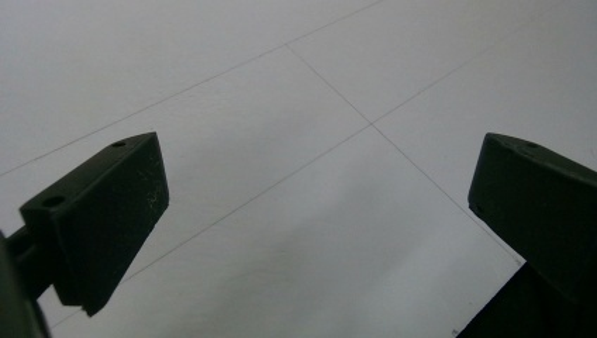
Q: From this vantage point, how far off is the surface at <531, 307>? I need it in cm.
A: 13.5cm.
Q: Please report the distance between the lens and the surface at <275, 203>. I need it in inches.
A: 6.4in.
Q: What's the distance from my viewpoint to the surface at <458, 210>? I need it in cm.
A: 16.5cm.
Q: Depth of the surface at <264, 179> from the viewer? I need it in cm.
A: 17.0cm.
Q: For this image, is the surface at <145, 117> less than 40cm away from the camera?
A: Yep.
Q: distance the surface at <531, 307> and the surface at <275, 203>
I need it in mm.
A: 127mm.
